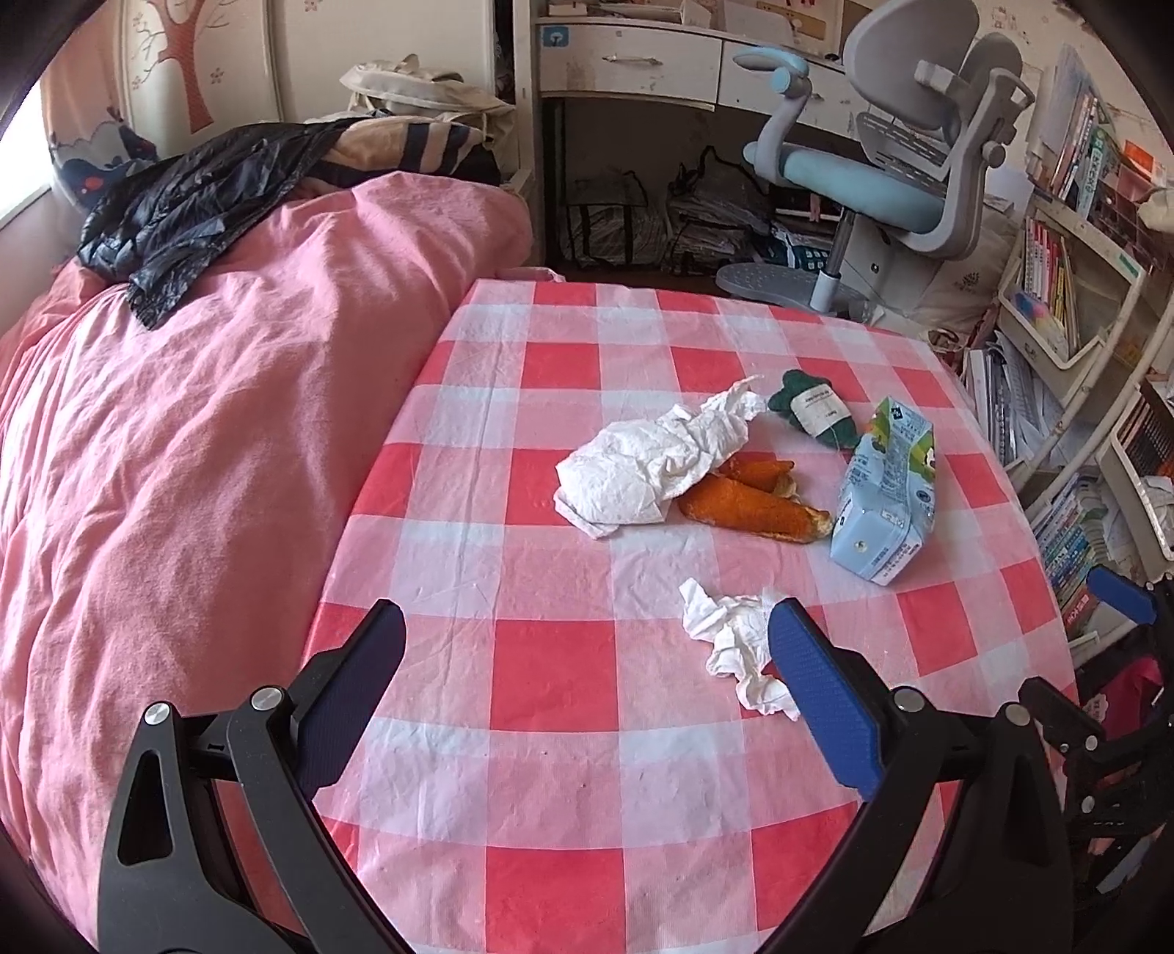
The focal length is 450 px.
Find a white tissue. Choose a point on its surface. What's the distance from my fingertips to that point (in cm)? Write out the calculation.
Where the fingertips would meet: at (582, 596), depth ≈ 13.1 cm
White tissue: at (625, 478), depth ≈ 23.3 cm
Forward = object depth − fingertip depth = 23.3 − 13.1 = 10.2 cm
Right of the fingertips ≈ 2.2 cm
Down from the fingertips ≈ -3.4 cm
Total distance = √(forward² + right² + down²) = √(10.2² + 2.2² + (-3.4)²) = 11.0 cm
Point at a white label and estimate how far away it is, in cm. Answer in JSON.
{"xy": [817, 409], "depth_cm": 27.0}
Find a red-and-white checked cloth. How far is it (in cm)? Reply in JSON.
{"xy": [552, 783], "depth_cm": 15.5}
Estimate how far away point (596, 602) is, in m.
0.210
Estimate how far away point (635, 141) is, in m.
1.184
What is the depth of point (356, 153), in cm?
43.3
